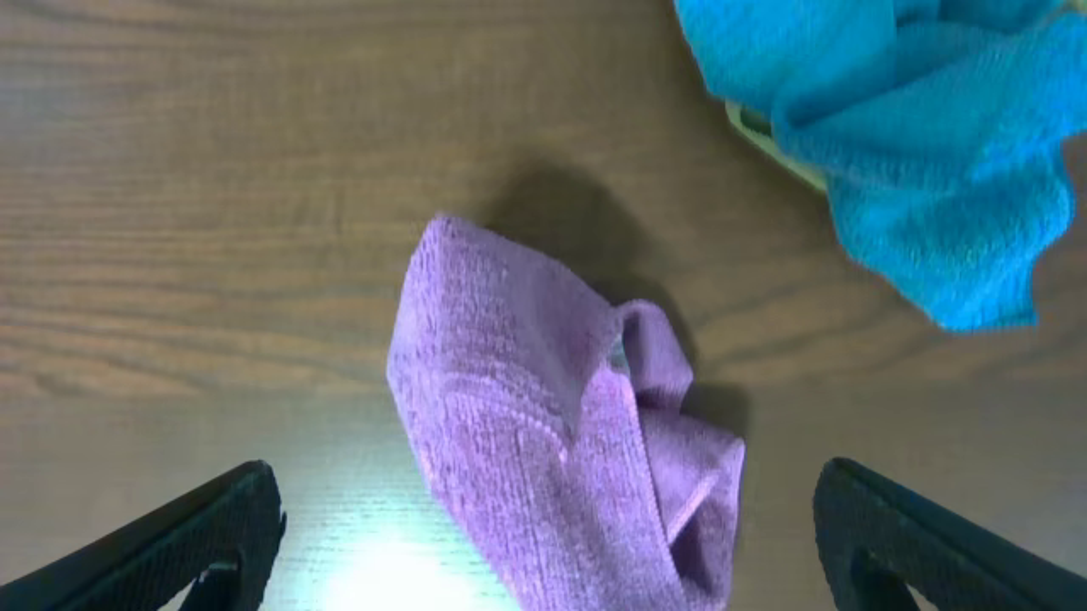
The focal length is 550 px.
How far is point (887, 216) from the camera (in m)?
0.244
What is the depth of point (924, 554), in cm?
6.5
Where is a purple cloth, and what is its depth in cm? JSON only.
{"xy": [583, 481], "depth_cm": 22.5}
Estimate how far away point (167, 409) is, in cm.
29.7
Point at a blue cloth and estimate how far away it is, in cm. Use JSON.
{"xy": [919, 94], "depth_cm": 19.4}
